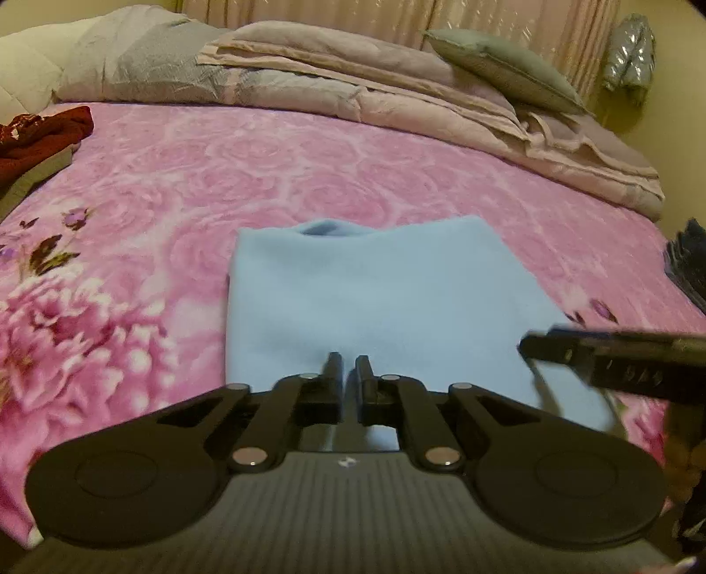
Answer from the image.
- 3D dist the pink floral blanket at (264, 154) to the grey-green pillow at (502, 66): 0.58 m
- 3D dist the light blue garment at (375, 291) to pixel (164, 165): 0.34 m
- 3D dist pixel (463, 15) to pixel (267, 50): 1.43 m
